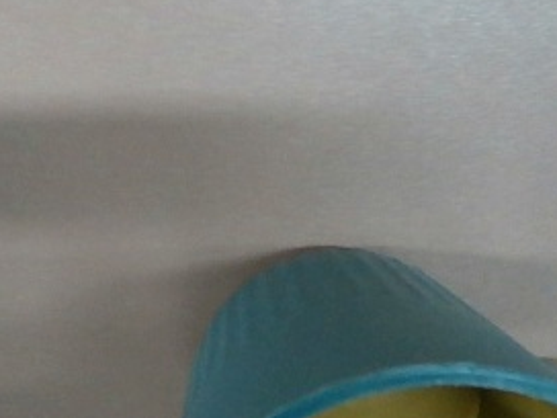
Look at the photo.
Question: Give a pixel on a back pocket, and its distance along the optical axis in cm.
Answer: no back pocket in this image

Question: At which pixel can you see the cup, and how far away, in cm?
Answer: (390,341), 12.1 cm

